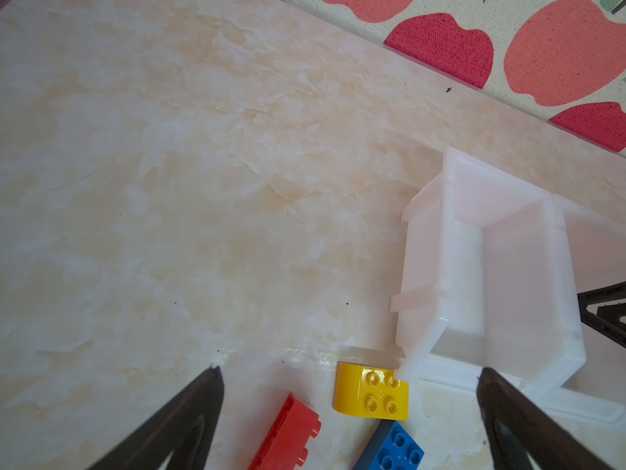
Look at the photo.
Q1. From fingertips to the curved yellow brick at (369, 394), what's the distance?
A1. About 12.7 cm.

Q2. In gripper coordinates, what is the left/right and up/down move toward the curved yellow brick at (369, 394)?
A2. The gripper should go 1.6 cm to the right and 10.7 cm down.

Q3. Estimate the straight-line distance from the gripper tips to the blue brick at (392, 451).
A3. Something like 14.6 cm.

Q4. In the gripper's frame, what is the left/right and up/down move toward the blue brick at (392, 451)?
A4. The in-plane displacement from the gripper axis to the blue brick at (392, 451) amounts to 3.3 cm to the right and 13.5 cm down.

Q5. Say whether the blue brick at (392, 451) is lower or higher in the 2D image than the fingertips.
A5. The blue brick at (392, 451) is lower in the 2D image.

